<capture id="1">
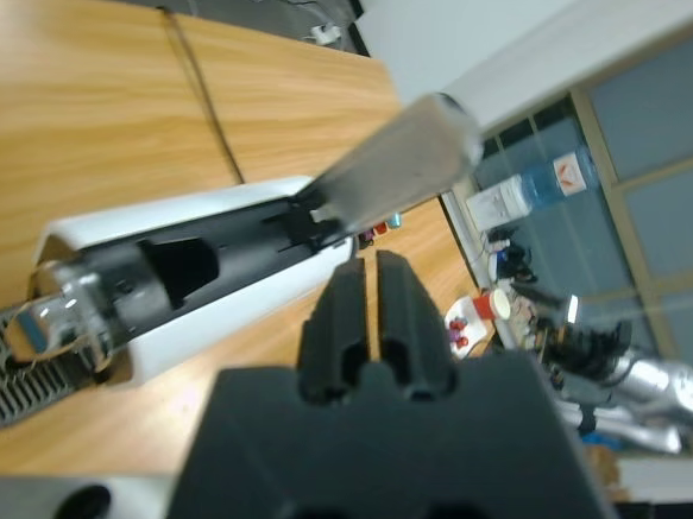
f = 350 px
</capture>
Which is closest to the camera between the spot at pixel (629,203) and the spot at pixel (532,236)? the spot at pixel (629,203)
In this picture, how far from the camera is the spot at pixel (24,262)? 0.3 m
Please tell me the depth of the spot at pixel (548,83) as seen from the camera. 2.3 m
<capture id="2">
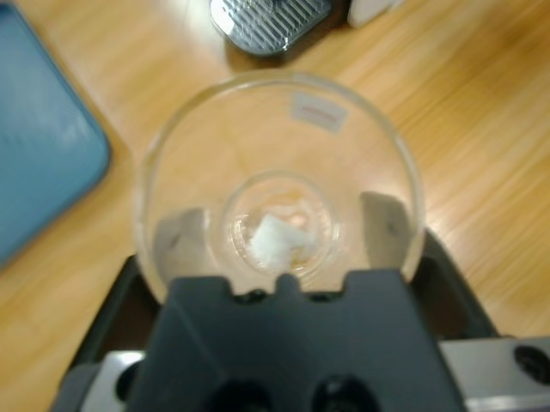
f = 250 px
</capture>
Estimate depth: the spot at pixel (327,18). 0.2 m
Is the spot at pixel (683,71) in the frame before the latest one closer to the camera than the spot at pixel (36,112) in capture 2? no
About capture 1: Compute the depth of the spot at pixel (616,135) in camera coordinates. 2.4 m
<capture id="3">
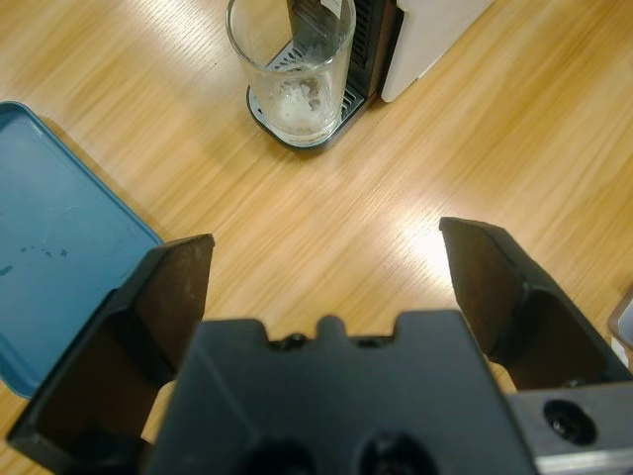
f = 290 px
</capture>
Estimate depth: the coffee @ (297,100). 0.2 m
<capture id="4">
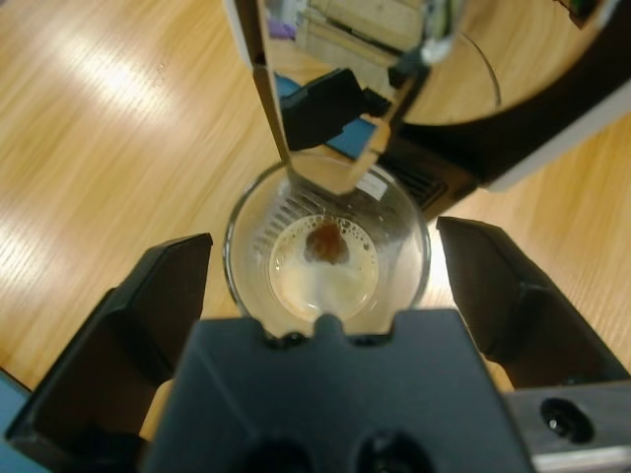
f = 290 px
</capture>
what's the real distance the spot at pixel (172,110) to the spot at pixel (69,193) 0.1 m
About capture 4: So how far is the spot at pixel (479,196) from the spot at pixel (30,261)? 0.3 m
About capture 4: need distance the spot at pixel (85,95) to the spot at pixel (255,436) 0.3 m
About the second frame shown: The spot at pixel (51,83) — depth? 0.2 m
